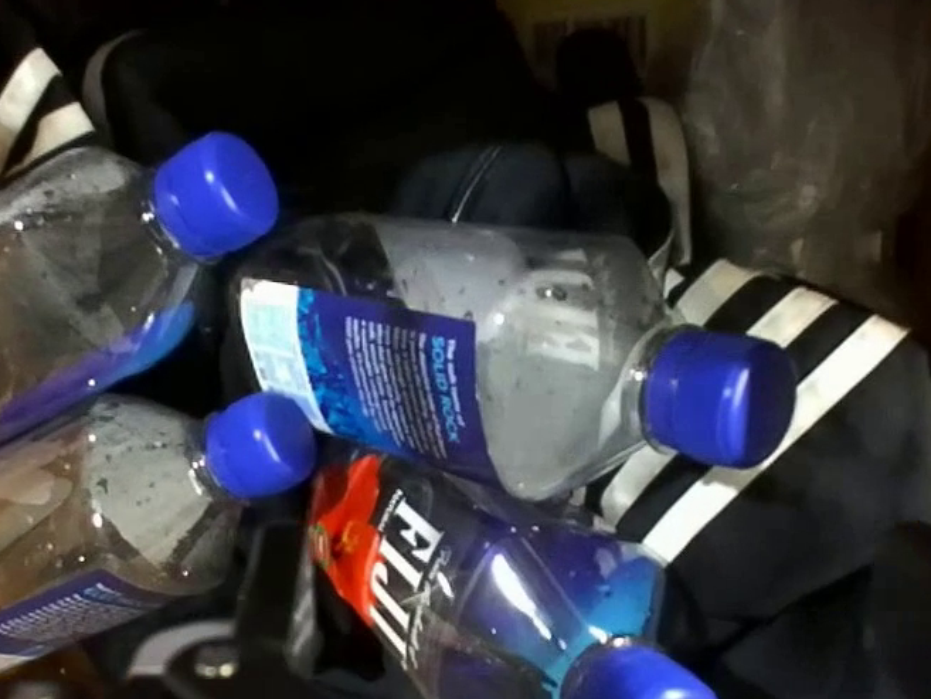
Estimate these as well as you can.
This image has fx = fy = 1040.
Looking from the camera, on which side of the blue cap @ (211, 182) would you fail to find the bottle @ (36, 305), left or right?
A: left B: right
B

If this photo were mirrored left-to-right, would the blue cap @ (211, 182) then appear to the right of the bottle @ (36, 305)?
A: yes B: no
B

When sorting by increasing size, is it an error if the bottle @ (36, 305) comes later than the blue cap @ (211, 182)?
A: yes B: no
B

